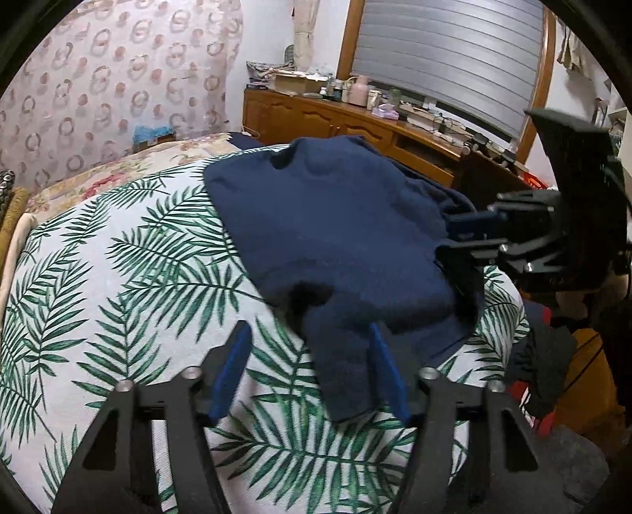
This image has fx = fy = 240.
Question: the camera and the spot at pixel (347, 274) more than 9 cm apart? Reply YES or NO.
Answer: YES

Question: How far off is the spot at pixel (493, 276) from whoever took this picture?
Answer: Approximately 24 cm.

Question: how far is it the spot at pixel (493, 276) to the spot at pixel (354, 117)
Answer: Around 131 cm, point to point.

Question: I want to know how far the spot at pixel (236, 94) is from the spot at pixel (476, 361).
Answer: It comes to 235 cm.

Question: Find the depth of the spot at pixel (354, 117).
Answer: 121 cm, roughly.

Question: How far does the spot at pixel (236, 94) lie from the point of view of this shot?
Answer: Its depth is about 170 cm.

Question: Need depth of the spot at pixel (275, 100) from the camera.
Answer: I'd say 155 cm.

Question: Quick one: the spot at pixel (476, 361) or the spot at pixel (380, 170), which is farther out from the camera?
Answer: Farther: the spot at pixel (380, 170)

